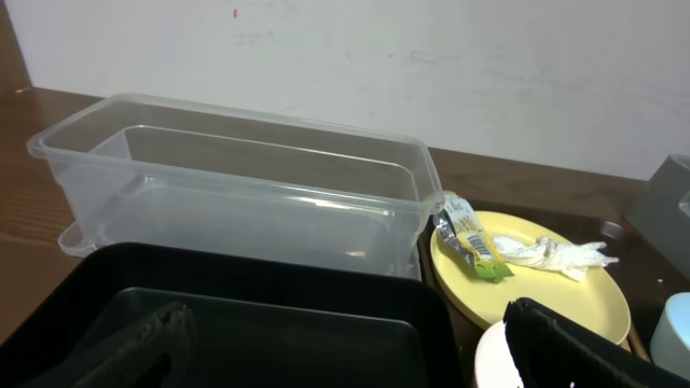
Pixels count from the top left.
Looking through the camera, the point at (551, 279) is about 36 cm away.
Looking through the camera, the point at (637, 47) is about 52 cm away.
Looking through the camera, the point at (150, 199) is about 28 cm away.
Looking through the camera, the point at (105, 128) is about 33 cm away.
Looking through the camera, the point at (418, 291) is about 28 cm away.
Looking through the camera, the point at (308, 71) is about 55 cm away.
